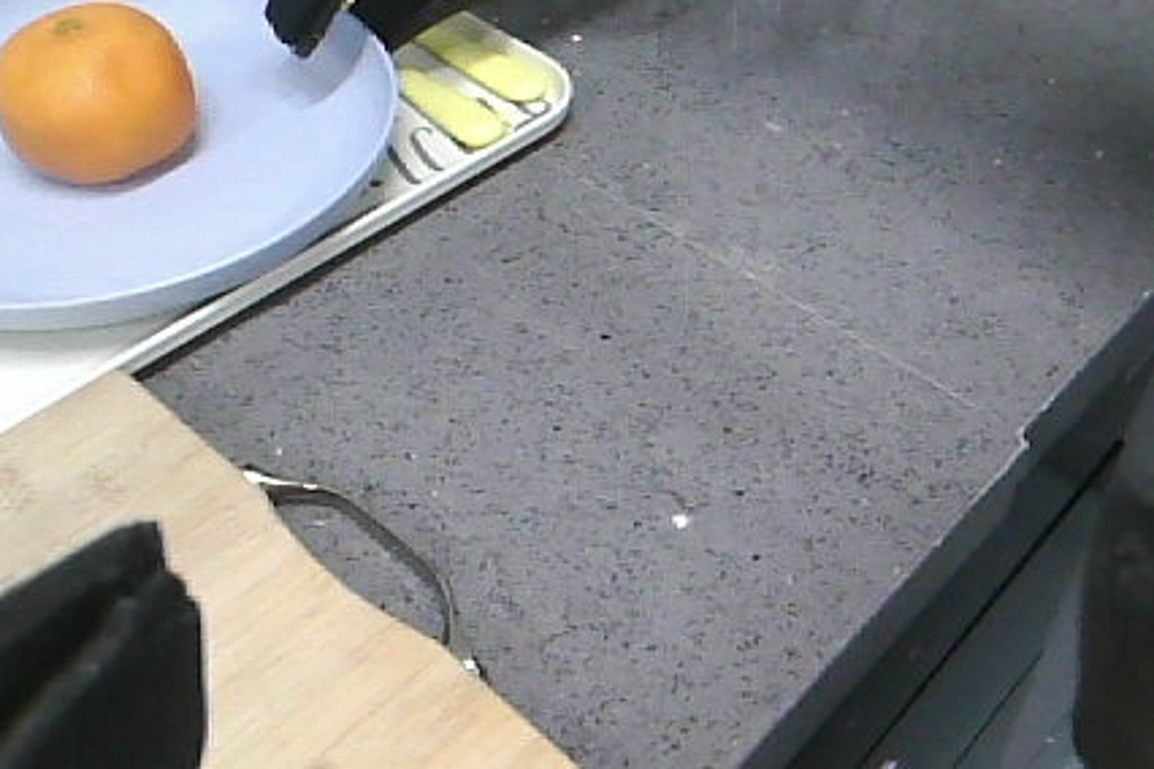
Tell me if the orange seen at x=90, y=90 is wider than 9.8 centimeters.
No
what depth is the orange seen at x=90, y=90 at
49.0 centimeters
